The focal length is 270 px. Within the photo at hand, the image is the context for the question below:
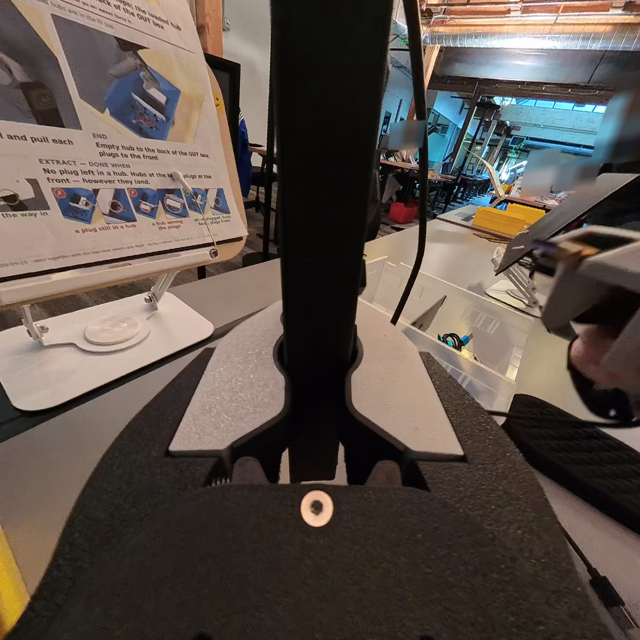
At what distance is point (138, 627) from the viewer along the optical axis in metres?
0.037

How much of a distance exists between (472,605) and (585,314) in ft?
0.636

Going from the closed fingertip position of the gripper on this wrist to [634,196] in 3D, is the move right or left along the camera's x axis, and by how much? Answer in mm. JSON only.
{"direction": "right", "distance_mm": 1023}

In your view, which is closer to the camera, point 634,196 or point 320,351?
point 320,351

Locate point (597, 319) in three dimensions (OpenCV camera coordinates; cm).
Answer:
(16.9, 0.0, 16.4)

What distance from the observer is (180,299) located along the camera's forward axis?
470 millimetres

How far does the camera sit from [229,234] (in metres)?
0.354

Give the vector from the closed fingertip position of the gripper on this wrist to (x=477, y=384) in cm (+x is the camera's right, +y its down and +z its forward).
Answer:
(18.8, 8.5, 17.5)

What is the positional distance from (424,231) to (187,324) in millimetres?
361

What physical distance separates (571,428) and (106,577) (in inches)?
19.79

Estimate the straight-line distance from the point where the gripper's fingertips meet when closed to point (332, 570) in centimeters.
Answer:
11.2

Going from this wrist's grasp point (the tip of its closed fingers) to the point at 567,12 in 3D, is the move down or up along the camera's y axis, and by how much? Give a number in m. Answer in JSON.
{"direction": "up", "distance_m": 4.263}

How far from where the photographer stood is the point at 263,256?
7.118 feet

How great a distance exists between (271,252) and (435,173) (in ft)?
13.398

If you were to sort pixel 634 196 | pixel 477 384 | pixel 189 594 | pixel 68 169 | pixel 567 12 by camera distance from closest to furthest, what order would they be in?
pixel 189 594 < pixel 68 169 < pixel 477 384 < pixel 634 196 < pixel 567 12

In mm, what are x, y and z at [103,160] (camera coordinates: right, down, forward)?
(-201, -149, 250)

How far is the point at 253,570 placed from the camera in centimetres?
4.2

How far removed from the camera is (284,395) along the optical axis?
7.6 cm

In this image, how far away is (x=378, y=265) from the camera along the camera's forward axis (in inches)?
21.59

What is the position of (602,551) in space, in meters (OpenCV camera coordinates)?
(0.273, 0.224, 0.260)

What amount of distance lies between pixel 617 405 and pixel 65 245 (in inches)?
17.07

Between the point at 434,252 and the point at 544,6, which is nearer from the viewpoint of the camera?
the point at 434,252

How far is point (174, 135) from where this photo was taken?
294 millimetres

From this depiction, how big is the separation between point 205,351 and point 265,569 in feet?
0.213

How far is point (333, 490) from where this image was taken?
51 mm

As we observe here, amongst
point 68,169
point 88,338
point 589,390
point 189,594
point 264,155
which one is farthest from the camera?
point 264,155

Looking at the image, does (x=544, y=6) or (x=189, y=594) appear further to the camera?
(x=544, y=6)
